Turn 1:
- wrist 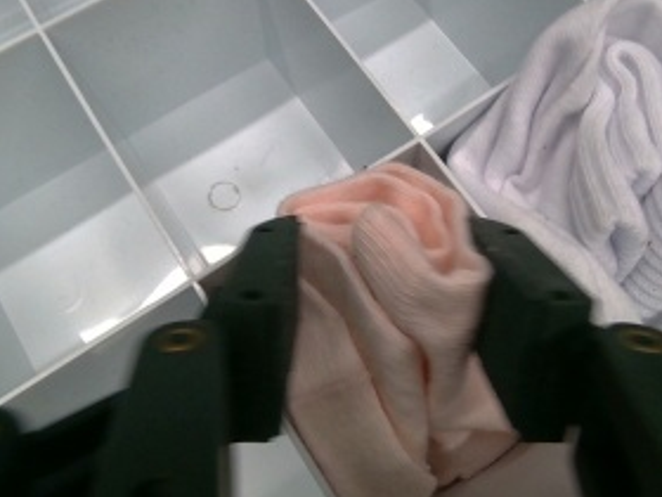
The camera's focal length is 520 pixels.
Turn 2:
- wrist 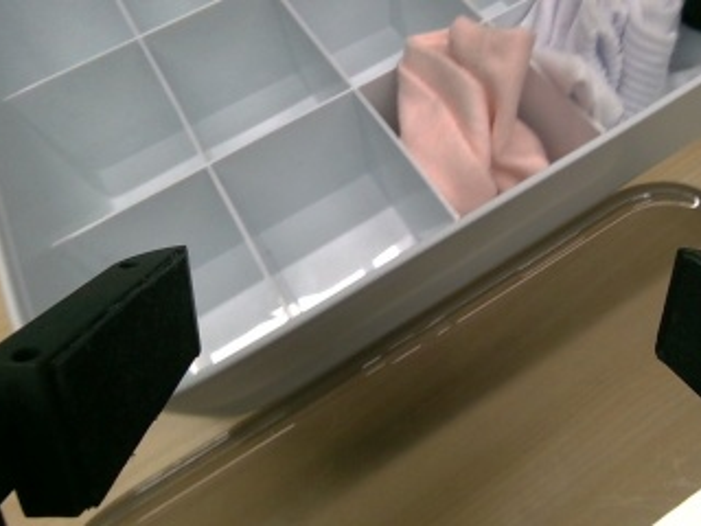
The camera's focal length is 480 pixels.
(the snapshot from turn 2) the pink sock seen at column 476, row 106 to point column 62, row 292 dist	0.147 m
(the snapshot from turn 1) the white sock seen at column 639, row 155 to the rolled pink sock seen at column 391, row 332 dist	0.067 m
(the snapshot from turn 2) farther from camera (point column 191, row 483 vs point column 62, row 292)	Point column 191, row 483
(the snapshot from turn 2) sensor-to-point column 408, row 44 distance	0.173 m
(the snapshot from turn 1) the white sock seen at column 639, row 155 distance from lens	0.105 m
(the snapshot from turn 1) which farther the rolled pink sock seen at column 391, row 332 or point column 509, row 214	Point column 509, row 214
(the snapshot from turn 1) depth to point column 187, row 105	0.187 m
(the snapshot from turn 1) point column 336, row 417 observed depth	0.089 m
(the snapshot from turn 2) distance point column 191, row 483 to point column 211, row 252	0.091 m
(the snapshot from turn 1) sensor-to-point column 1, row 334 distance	0.156 m
